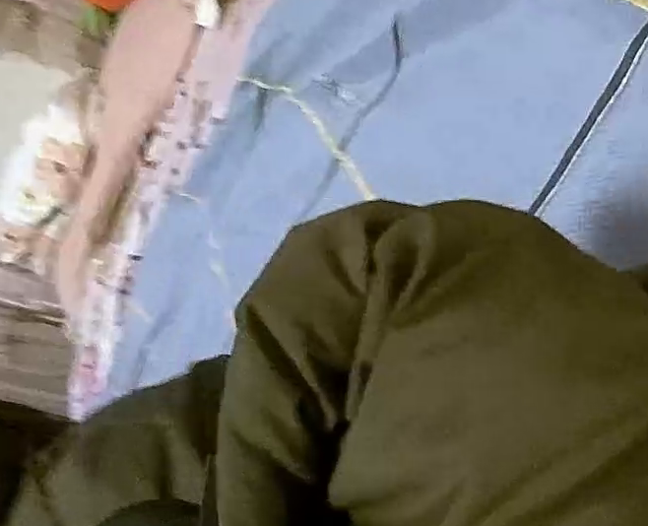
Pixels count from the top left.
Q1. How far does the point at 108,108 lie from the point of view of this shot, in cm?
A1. Estimated at 101.0 cm.

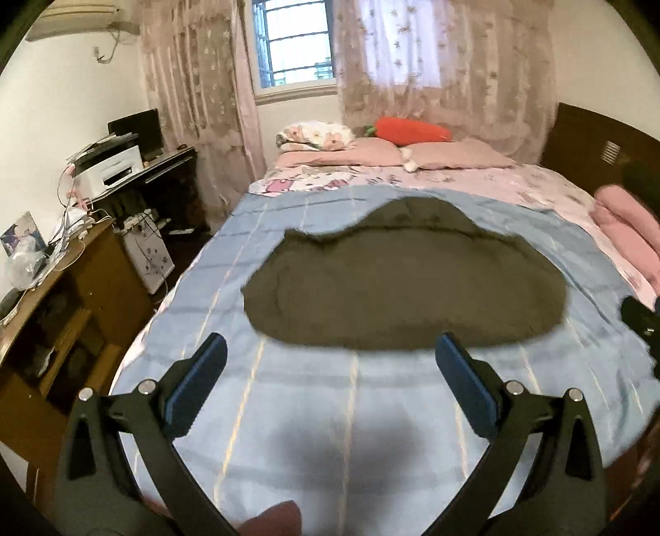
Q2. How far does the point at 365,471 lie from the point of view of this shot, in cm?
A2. Estimated at 23.3 cm.

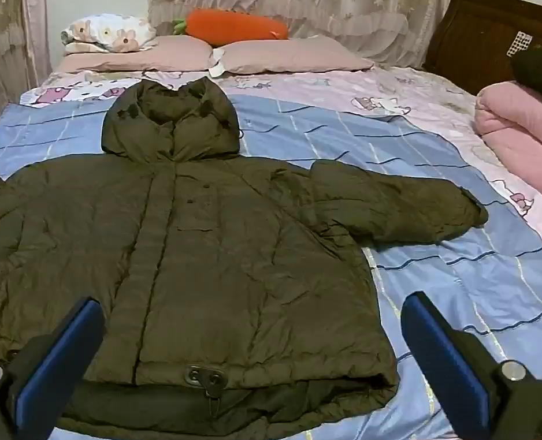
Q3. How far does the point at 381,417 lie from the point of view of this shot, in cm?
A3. Estimated at 32.0 cm.

